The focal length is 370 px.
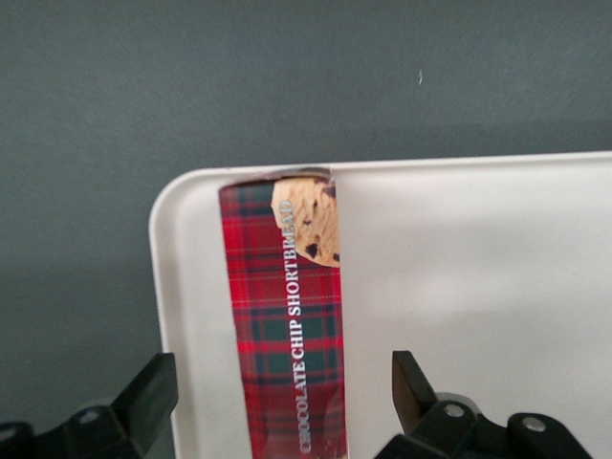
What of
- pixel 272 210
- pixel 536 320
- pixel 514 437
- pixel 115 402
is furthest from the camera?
pixel 536 320

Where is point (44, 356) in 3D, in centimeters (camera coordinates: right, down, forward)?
(-15.7, 7.2, 21.8)

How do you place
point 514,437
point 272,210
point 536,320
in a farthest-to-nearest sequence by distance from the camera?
point 536,320
point 272,210
point 514,437

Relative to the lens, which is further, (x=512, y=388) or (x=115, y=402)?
(x=512, y=388)

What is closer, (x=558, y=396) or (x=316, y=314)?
(x=316, y=314)

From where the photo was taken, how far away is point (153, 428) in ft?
0.41

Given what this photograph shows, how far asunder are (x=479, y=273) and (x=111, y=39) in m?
0.24

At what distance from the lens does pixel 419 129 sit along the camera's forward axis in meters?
0.20

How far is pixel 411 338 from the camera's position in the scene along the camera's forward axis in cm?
21.7

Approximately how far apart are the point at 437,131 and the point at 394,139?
2.4 cm

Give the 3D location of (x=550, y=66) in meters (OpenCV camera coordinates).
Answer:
(0.129, -0.090, 0.196)

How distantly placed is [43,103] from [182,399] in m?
0.18

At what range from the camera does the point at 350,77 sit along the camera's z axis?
0.641 feet

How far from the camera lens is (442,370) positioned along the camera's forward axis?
0.724ft

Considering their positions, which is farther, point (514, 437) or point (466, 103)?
point (466, 103)

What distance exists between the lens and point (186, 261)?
20.8 cm

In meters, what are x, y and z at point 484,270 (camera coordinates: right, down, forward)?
(0.100, 0.020, 0.211)

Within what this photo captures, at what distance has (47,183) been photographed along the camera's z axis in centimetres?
20.2

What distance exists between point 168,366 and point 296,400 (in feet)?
0.20

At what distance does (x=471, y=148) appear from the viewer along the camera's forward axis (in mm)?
202

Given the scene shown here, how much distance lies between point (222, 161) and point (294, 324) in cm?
9.7

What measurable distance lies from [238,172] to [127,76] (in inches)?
3.01

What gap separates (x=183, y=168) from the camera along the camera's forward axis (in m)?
0.20
